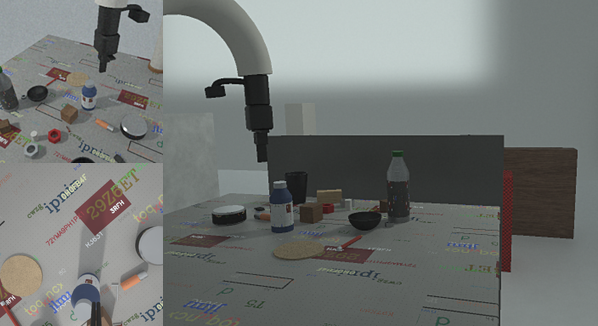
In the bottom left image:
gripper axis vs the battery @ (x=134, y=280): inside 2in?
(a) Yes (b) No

(b) No

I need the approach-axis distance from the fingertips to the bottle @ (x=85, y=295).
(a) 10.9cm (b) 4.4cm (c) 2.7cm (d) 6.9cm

(d) 6.9cm

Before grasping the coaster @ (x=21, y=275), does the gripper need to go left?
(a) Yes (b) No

(a) Yes

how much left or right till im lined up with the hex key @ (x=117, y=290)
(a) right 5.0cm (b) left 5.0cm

(a) right 5.0cm

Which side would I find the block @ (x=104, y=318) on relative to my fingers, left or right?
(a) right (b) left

(a) right

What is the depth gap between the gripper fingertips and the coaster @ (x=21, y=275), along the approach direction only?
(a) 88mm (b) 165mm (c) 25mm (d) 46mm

(b) 165mm

